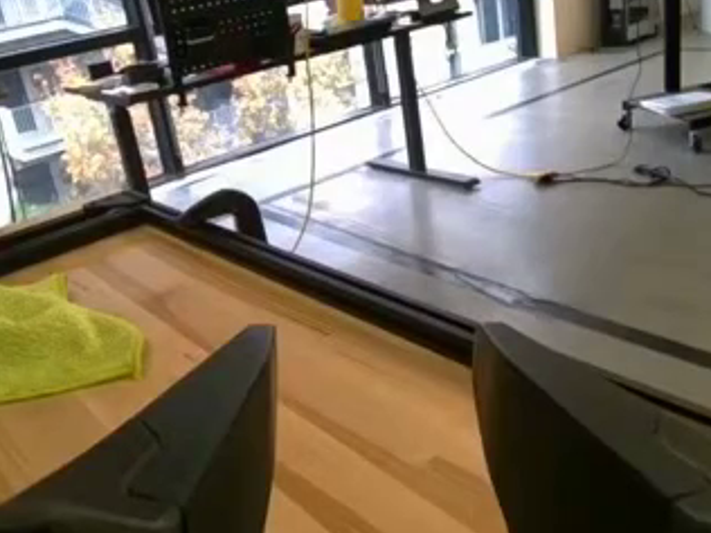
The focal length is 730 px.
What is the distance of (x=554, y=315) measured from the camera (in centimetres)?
234.0

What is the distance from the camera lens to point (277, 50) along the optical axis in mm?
2595

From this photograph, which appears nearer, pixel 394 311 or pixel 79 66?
pixel 394 311

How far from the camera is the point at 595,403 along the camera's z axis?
0.080 m

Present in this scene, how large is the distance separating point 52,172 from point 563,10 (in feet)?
13.060

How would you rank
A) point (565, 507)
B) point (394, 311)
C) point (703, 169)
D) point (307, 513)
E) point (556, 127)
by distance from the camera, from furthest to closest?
point (556, 127)
point (703, 169)
point (394, 311)
point (307, 513)
point (565, 507)

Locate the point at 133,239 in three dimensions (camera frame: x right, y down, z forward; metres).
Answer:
(-0.237, -0.029, 0.769)

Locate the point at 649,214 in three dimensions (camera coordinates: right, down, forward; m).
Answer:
(1.162, -0.209, 2.966)

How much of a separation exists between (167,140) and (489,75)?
8.717 ft

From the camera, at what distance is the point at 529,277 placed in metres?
2.590

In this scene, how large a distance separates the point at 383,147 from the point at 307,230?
47.63 inches

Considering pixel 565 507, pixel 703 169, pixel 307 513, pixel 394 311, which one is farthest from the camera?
pixel 703 169

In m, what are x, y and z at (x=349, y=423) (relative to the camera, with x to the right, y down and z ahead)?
(-0.004, 0.087, 0.411)

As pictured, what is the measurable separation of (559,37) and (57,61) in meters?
3.756

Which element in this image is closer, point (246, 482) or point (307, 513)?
point (246, 482)

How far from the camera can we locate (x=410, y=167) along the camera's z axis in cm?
380.5

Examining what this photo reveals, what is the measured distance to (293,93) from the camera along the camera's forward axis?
14.965 ft

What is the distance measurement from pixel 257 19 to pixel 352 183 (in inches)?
58.10

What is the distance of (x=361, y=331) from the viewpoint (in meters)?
0.509

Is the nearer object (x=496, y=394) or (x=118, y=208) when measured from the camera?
(x=496, y=394)

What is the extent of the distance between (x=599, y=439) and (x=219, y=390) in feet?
0.131

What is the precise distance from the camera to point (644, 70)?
4.793 metres

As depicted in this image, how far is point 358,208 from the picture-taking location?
11.468ft
